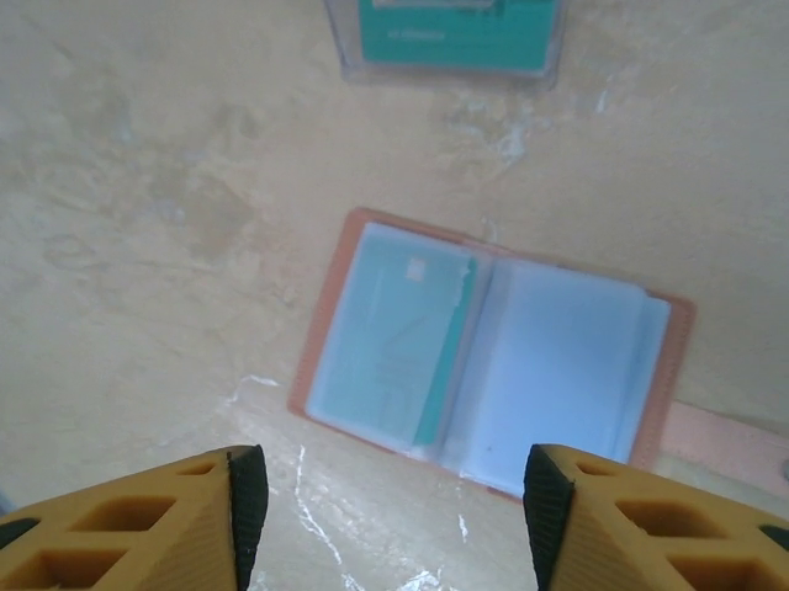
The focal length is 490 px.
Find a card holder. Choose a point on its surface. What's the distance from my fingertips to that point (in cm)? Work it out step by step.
Where the fingertips would meet: at (395, 467), depth ~ 9.4 cm
Card holder: at (459, 351), depth ~ 21.4 cm
Ahead = object depth - fingertip depth = 21.4 - 9.4 = 12.0 cm
Right of the fingertips ~ 2.9 cm
Down from the fingertips ~ -0.8 cm
Straight-line distance = sqrt(ahead**2 + right**2 + down**2) = sqrt(12.0**2 + 2.9**2 + (-0.8)**2) = 12.4 cm
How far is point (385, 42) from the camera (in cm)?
23.2
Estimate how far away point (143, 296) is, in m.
0.269
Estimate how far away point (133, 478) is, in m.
0.076
